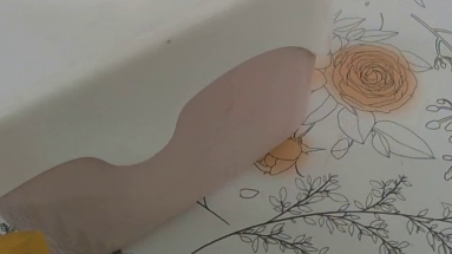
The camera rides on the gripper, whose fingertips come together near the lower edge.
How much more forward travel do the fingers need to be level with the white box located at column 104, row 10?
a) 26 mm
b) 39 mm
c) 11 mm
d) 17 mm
b

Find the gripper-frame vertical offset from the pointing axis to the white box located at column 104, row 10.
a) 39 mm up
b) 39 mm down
a

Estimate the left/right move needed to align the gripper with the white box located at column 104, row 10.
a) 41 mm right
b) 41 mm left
b

